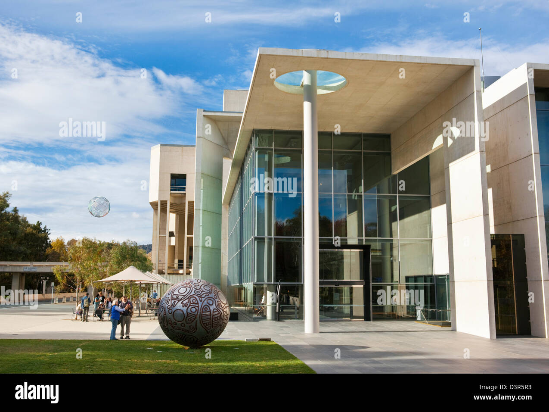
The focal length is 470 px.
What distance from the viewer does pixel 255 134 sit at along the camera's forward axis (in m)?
27.2

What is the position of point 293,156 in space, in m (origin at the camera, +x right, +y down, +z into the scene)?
(1.06, -2.85, 26.92)

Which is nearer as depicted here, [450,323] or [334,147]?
[450,323]

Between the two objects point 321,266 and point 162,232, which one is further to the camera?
point 162,232

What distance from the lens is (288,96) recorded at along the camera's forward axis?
22.6m

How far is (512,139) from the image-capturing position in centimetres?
2023

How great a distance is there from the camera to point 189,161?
59.7 metres

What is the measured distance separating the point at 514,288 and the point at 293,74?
1315 centimetres

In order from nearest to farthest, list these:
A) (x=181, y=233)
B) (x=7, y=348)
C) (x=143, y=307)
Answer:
(x=7, y=348), (x=143, y=307), (x=181, y=233)

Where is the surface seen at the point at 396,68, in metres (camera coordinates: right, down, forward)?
(5.08, -5.70, 19.54)

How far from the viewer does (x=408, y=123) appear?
1011 inches

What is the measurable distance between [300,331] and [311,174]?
6.64 meters

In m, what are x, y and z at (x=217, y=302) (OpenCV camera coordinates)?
(-1.49, 2.53, 12.29)

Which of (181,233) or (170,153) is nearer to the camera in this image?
(170,153)

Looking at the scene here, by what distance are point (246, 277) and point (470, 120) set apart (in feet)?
55.0

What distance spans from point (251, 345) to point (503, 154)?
46.5 feet

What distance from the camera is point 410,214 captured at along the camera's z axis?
88.1 ft

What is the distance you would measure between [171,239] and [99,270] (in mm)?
39991

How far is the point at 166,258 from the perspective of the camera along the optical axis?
196 feet

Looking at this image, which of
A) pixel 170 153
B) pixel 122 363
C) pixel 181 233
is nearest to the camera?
pixel 122 363

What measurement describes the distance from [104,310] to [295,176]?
1705 cm

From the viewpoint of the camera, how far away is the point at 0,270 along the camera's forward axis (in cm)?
6429

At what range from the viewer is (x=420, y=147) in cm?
2414
